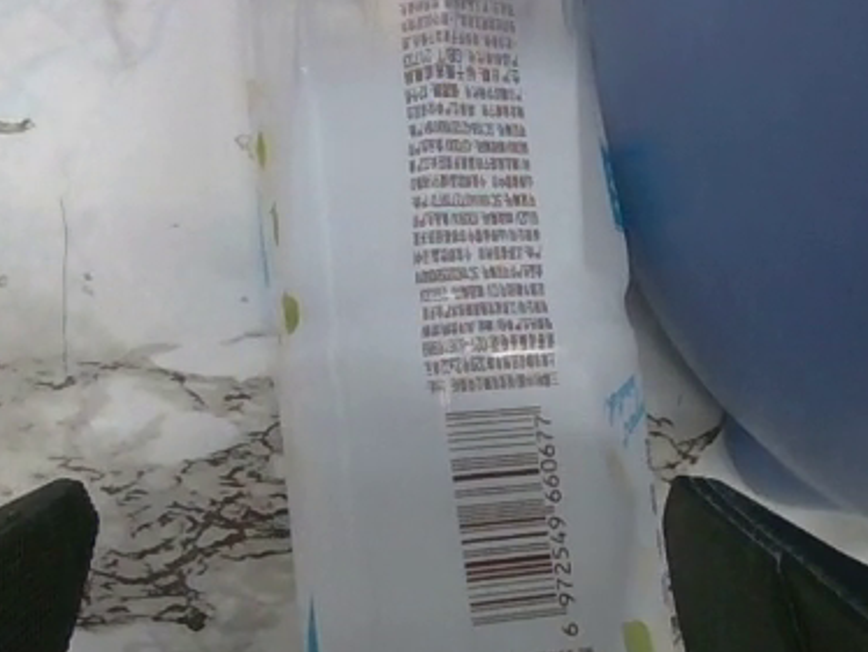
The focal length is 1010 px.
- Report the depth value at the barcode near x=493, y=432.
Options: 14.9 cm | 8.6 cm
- 14.9 cm
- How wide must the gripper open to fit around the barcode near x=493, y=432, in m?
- 0.015 m
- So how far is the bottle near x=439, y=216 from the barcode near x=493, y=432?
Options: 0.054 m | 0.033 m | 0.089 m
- 0.033 m
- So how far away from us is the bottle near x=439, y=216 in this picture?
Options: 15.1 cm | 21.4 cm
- 15.1 cm
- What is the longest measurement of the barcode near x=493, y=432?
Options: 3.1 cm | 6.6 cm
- 3.1 cm
